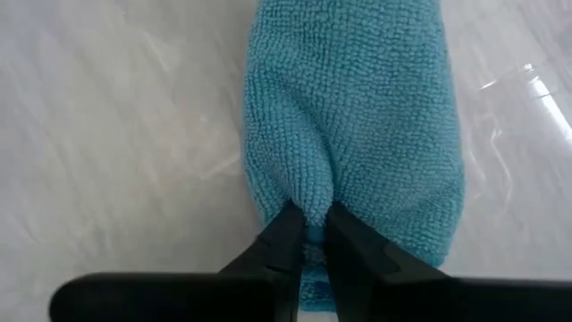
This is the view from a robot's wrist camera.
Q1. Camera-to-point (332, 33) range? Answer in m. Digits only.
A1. 0.116

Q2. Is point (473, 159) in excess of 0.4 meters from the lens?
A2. no

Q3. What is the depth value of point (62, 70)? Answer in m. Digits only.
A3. 0.129

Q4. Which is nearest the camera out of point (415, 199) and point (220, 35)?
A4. point (415, 199)

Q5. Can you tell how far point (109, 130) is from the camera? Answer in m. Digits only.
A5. 0.132

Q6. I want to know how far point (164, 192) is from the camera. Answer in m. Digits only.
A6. 0.131

